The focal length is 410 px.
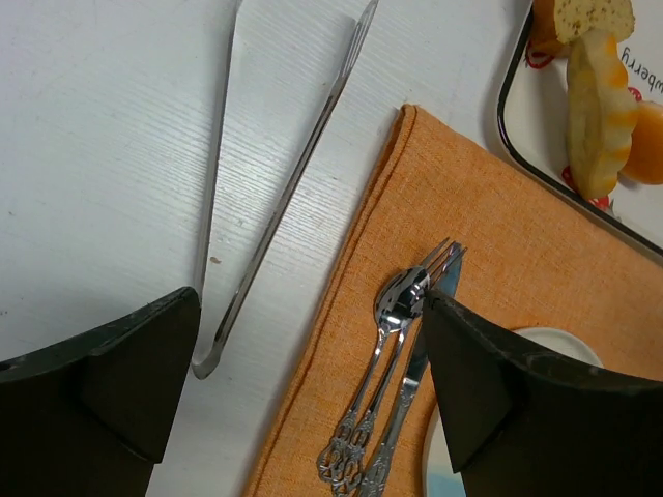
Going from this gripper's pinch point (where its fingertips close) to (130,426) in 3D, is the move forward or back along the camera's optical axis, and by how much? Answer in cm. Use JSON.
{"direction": "back", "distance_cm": 5.0}

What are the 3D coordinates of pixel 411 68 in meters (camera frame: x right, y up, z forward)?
(0.068, 0.142, 0.313)

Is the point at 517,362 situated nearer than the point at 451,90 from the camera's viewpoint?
Yes

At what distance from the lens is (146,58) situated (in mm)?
250

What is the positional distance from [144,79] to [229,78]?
0.172ft

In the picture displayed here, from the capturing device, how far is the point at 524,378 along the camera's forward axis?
7.2 centimetres

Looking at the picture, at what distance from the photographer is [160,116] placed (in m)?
0.25

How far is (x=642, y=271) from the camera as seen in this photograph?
0.39 meters

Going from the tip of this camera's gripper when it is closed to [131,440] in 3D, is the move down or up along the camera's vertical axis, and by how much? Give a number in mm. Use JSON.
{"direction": "down", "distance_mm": 30}

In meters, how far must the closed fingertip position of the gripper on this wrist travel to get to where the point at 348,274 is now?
0.13

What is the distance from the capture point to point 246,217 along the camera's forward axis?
0.894 ft

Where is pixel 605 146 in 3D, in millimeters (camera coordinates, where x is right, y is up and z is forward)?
(219, 83, 313)

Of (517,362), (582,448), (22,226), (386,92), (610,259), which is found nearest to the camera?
(582,448)

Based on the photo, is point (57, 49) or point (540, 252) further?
point (540, 252)

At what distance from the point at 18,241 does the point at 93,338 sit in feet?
0.59

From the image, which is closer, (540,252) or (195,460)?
(195,460)

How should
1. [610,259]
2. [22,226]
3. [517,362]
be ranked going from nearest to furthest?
[517,362]
[22,226]
[610,259]

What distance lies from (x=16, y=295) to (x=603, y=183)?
1.409 feet

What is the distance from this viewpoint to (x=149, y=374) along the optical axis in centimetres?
10.9

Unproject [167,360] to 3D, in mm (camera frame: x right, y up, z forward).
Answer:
(-47, -33, 122)

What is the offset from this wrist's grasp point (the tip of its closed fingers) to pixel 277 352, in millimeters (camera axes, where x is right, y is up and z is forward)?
(-27, -52, 131)

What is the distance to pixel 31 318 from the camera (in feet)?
0.76

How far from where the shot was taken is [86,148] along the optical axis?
240 mm

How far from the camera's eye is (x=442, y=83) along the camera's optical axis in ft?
1.06

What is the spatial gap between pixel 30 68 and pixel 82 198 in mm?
77

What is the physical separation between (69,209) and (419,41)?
0.901 ft

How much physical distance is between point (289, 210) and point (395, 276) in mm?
89
